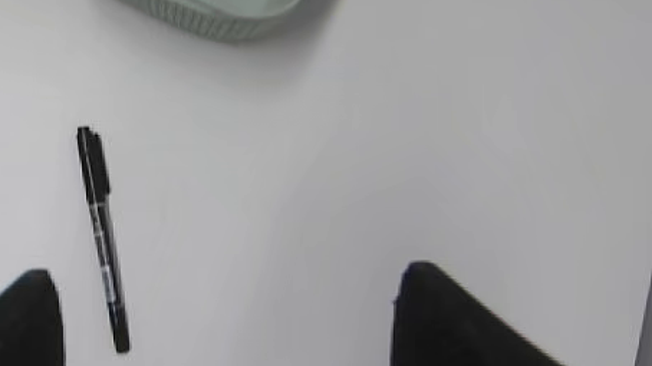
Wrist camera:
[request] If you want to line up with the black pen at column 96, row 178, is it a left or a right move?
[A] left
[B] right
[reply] A
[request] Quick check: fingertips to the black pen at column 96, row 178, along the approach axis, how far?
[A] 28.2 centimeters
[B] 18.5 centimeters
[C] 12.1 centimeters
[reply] A
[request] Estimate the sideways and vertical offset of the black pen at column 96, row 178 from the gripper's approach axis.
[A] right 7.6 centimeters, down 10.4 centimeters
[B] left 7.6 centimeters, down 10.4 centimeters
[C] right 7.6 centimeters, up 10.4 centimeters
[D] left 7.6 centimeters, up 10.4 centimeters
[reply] B
